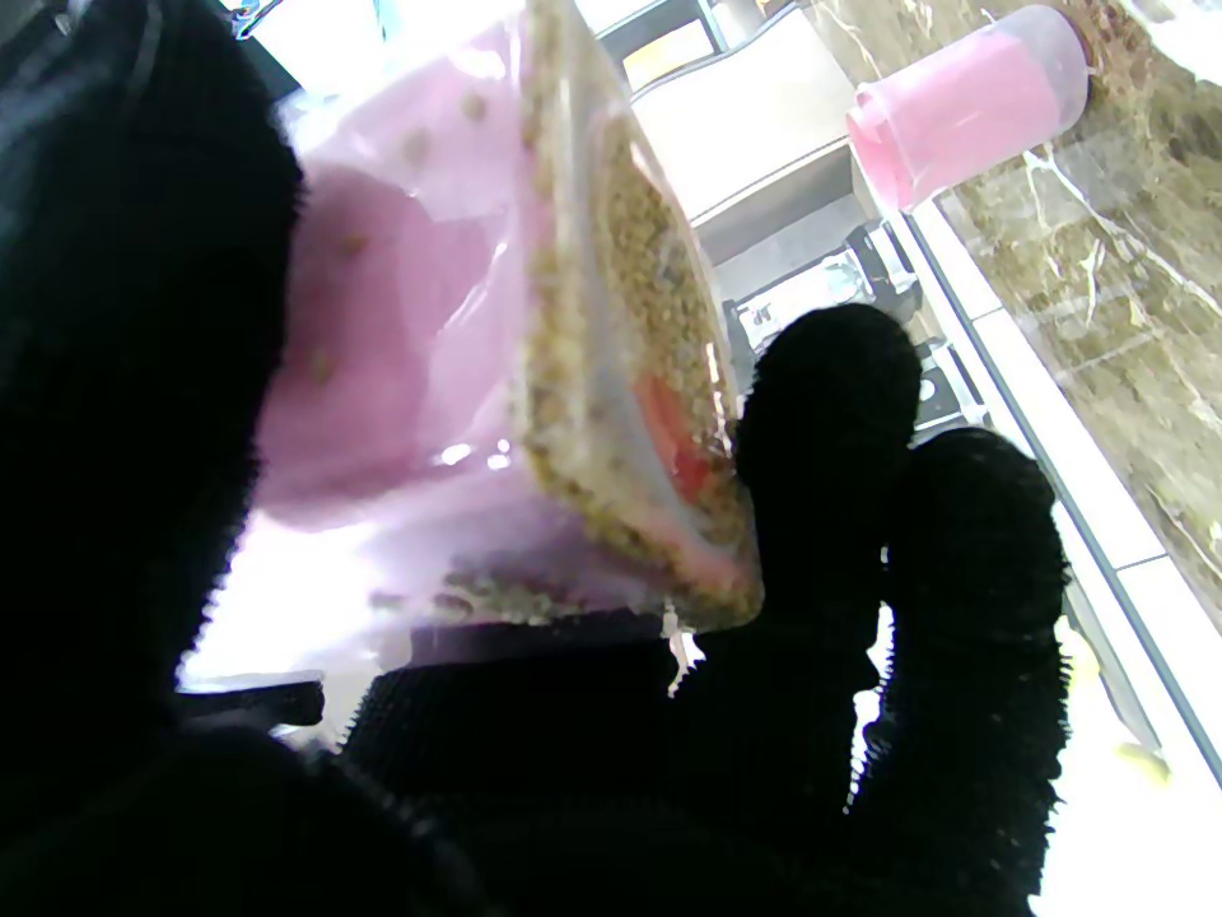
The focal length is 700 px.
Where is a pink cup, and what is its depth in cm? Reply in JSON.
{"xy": [988, 97], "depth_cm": 30.5}
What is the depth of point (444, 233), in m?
0.07
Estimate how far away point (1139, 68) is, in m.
0.26
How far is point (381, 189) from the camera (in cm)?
7.9
